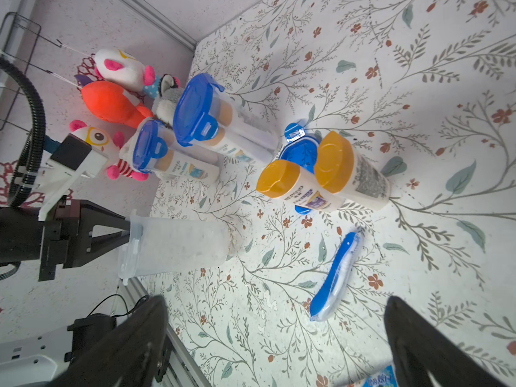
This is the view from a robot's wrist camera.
1. Sideways and up-down adjustment to point the claw at the blue lid located at (x=195, y=125)? (Unit: cm) Return JSON. Positive means left and down.
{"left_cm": 9.9, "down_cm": -2.6}
